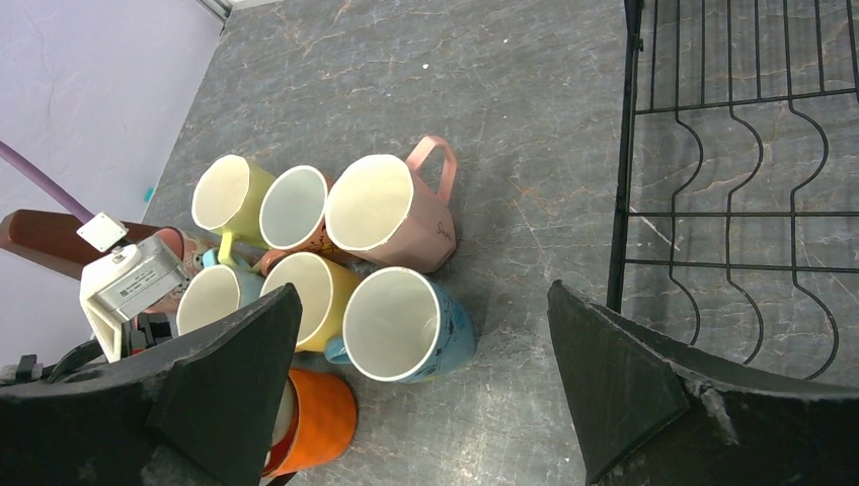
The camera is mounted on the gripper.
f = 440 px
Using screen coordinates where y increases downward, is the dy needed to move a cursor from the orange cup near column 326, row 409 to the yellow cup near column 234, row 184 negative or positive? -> negative
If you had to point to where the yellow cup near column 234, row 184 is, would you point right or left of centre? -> left
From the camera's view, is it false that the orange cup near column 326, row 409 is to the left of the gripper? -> no
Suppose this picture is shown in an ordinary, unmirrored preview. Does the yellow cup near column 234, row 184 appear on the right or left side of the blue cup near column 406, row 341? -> left
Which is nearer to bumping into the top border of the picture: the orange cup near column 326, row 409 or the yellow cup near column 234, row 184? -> the yellow cup
